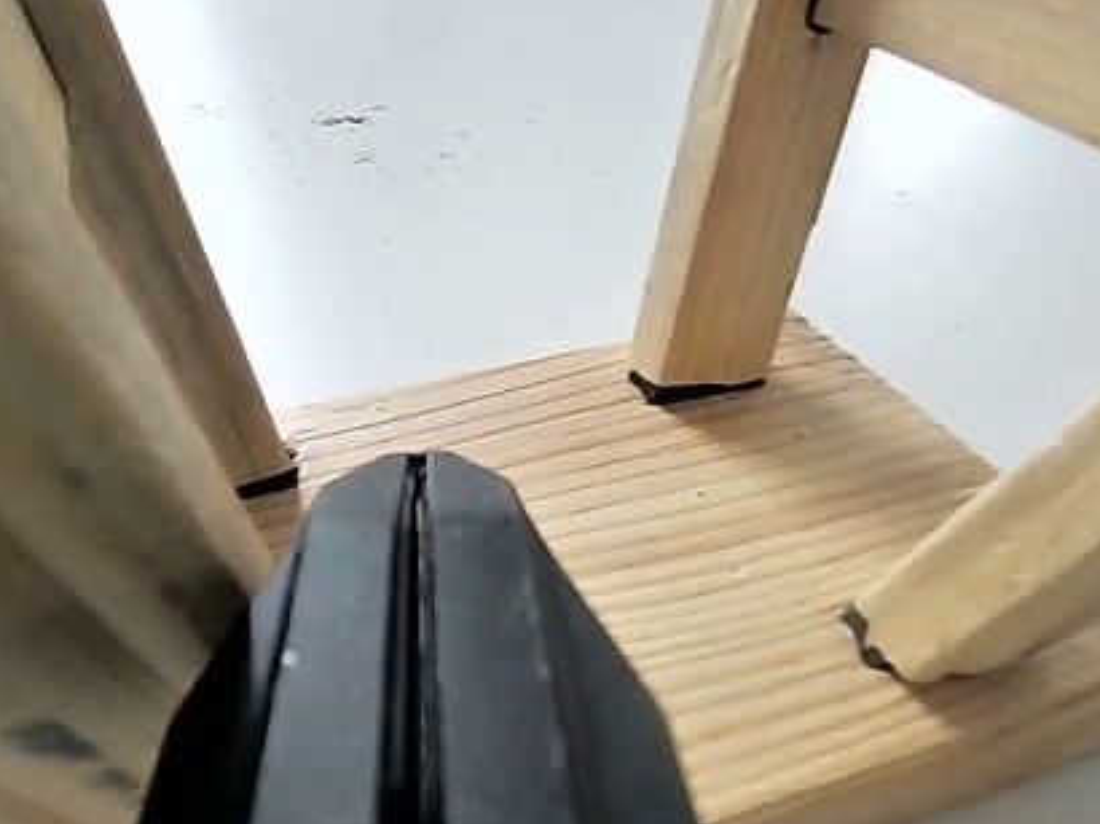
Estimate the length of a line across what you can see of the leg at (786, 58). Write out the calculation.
True size ≈ 3.5 cm
Edges: (706, 35), (858, 79)
Apparent size = √((858 − 706)² + (79 − 35)²) = 158 px
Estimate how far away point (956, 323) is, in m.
0.29
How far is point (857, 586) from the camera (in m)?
0.17
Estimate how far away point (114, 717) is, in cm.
8.8
